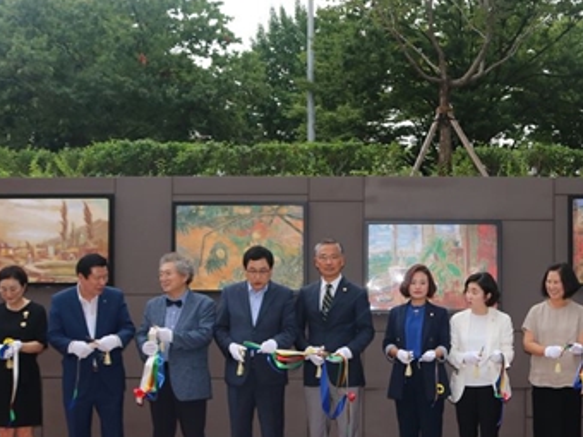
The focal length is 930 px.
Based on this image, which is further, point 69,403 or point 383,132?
point 383,132

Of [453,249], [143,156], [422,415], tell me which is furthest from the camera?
[143,156]

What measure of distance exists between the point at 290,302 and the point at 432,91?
14661 mm

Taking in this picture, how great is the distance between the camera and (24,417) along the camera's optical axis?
701 cm

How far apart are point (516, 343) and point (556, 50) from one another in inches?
590

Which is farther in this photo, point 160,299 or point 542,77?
point 542,77

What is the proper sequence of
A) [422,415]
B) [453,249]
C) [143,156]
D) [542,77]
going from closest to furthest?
1. [422,415]
2. [453,249]
3. [143,156]
4. [542,77]

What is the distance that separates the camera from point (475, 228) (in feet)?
27.3

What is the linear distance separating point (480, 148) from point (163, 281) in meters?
4.77

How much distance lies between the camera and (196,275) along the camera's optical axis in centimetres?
851

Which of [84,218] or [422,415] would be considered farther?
[84,218]

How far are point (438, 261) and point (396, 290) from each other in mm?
453

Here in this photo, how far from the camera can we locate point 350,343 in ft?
22.2

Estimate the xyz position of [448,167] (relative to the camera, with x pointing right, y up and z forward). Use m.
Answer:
(1.77, 0.59, 10.50)

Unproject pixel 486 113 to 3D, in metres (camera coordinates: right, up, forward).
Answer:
(4.49, 2.43, 21.44)

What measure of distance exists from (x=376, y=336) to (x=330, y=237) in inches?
39.1

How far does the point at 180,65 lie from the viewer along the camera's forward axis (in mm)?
29453

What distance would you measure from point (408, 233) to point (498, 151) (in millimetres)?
2175

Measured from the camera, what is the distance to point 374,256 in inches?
329

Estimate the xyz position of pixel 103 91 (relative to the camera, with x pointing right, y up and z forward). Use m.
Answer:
(-5.12, 3.47, 26.90)

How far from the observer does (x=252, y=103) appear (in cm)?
3180

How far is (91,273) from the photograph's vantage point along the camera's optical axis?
703 centimetres

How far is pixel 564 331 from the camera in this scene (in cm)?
658
